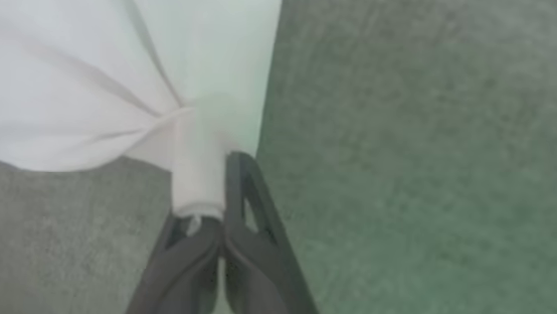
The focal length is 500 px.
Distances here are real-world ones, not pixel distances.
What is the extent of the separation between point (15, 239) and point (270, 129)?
84 millimetres

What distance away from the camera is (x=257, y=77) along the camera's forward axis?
0.11m

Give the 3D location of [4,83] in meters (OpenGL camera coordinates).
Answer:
(-0.065, 0.017, -0.111)

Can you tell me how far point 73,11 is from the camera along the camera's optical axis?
10.5cm

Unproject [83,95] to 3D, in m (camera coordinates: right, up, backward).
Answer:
(-0.045, 0.014, -0.110)

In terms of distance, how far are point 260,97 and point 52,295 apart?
88 millimetres

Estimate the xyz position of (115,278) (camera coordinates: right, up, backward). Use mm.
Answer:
(-45, -33, -138)

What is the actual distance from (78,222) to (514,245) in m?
0.11

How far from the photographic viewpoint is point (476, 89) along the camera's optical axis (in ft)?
0.36

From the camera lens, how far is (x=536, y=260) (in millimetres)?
118

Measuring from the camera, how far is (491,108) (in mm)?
111

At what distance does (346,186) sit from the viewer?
0.12 metres

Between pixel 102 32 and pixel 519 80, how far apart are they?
9.0 centimetres

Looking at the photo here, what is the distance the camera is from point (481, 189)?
11.6 centimetres

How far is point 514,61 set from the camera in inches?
4.26

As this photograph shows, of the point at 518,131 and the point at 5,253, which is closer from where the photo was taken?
the point at 518,131

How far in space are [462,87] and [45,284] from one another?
0.403 feet

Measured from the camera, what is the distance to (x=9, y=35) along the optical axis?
0.11 m

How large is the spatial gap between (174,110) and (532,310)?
0.09 meters

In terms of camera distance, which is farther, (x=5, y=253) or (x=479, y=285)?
(x=5, y=253)
